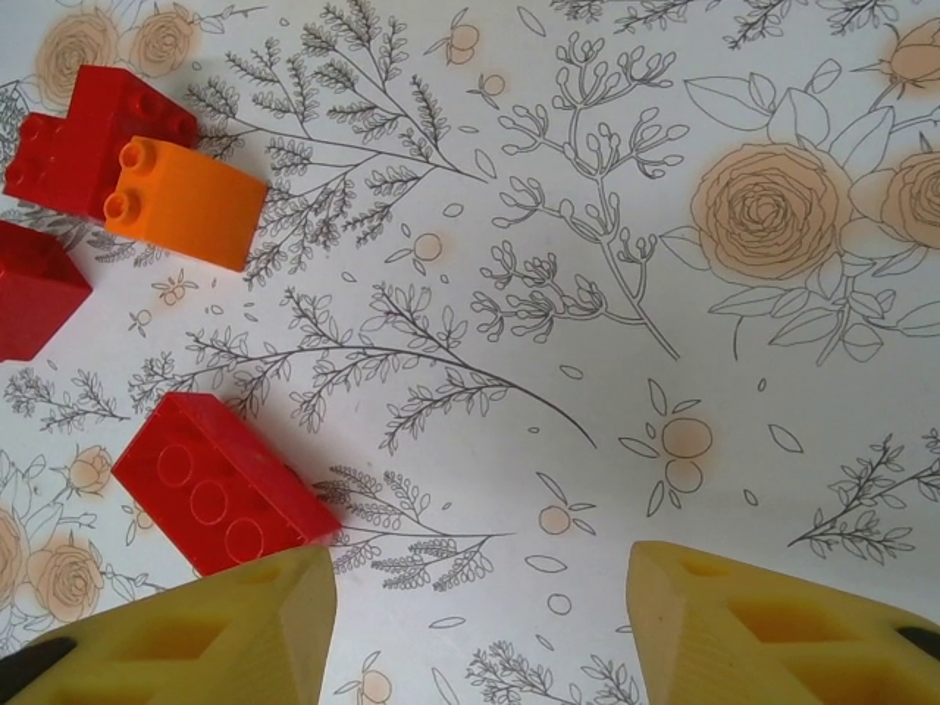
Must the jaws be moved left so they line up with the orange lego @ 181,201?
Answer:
Yep
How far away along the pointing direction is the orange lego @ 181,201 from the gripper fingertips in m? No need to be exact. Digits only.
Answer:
0.11
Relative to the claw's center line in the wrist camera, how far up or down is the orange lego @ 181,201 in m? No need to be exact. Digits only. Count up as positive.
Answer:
+0.04
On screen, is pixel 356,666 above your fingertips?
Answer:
Nope
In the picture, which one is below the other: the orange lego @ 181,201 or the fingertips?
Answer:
The fingertips
